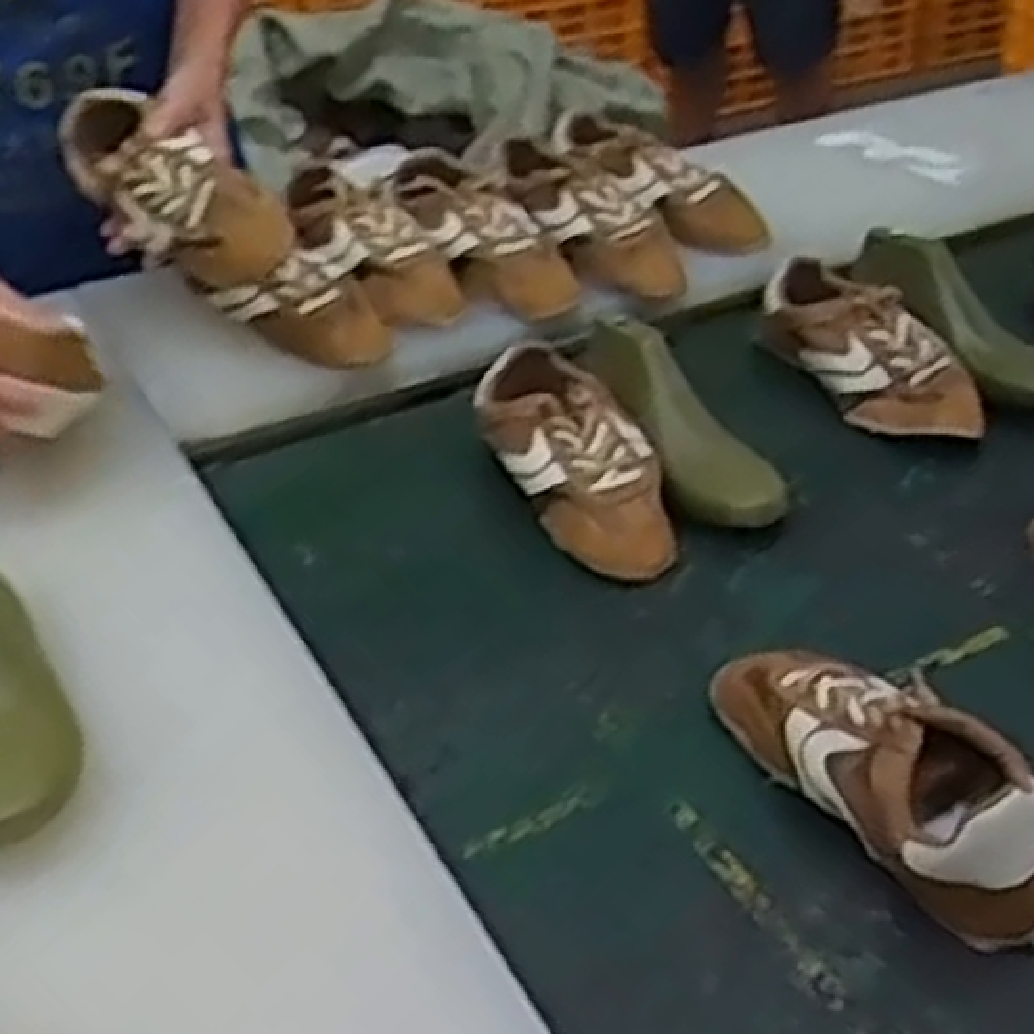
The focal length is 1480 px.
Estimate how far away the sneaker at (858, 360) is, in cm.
112.1
